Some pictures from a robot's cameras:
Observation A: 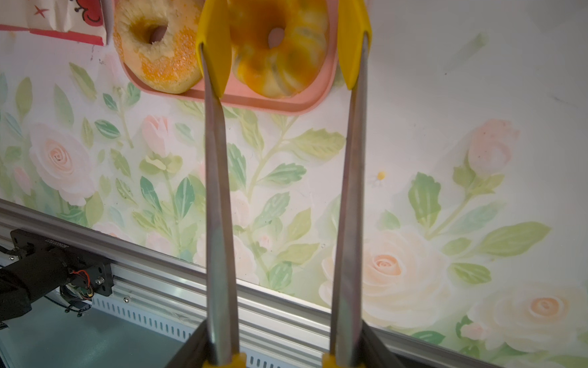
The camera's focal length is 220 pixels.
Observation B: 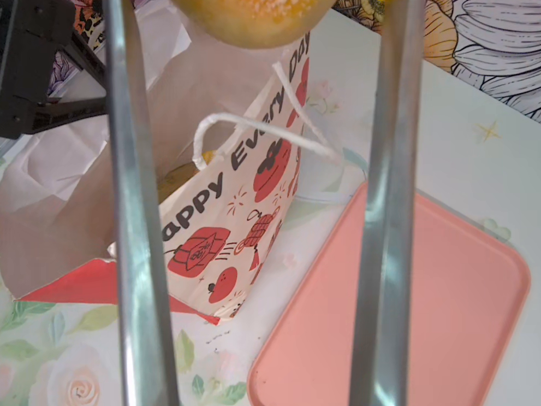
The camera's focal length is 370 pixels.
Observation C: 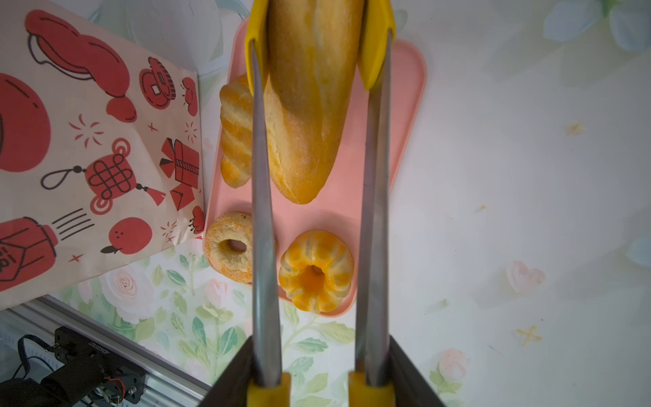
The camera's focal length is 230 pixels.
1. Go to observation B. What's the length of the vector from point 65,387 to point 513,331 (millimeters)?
roughly 502 mm
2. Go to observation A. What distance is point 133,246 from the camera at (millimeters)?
roughly 316 mm
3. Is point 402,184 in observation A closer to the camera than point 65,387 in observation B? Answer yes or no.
yes
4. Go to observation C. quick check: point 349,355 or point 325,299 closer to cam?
point 325,299
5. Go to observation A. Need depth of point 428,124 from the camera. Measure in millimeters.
roughly 204 mm
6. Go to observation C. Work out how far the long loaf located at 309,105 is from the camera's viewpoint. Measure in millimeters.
roughly 123 mm
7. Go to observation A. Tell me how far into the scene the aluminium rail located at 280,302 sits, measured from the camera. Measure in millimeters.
roughly 292 mm
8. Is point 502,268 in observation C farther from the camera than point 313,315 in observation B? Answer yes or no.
no
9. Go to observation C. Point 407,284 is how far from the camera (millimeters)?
roughly 280 mm
